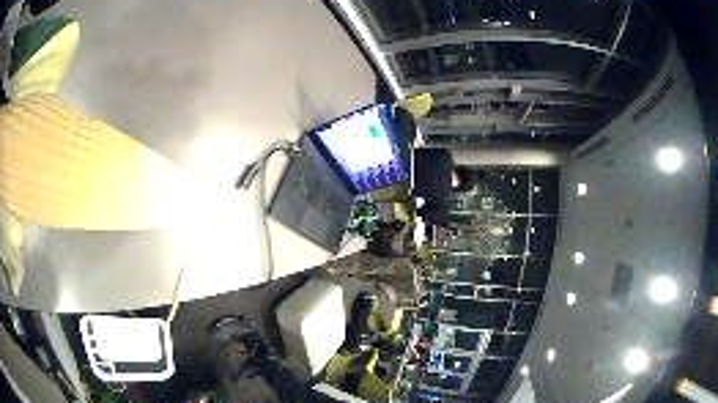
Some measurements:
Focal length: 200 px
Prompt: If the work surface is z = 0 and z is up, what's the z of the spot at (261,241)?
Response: 0.0 centimeters

